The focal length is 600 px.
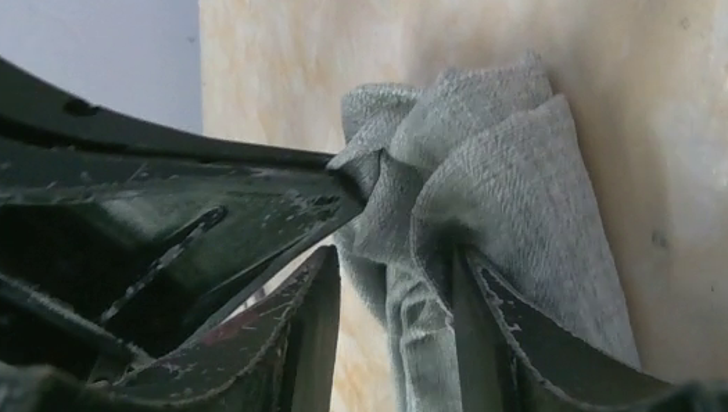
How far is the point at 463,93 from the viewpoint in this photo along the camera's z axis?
4.88 inches

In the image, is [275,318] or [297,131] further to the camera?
[297,131]

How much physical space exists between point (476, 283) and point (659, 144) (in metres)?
0.043

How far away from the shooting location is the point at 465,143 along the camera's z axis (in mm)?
121

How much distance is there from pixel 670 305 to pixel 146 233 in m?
0.128

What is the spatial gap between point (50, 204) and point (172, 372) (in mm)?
91

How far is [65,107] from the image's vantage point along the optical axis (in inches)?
6.66

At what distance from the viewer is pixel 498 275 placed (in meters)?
0.120

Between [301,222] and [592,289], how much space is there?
76 mm

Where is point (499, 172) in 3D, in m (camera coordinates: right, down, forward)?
(0.027, -0.007, 0.117)

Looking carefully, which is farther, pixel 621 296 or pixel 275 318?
pixel 621 296

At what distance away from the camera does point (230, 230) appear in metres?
0.162

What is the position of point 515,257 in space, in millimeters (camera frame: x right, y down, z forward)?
(31, 10, 122)

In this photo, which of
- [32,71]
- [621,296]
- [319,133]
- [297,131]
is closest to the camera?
[621,296]

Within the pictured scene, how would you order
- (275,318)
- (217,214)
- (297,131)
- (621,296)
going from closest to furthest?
(275,318) → (621,296) → (217,214) → (297,131)

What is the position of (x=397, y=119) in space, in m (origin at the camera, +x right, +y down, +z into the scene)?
(0.008, -0.021, 0.145)

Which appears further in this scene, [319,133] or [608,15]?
[319,133]

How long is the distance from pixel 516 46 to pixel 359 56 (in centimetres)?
9.4

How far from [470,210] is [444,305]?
33 millimetres

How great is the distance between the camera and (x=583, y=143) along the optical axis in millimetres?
125

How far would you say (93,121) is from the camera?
0.542ft

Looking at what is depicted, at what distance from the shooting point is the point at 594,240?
0.390 ft

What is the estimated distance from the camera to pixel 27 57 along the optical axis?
53.4 centimetres
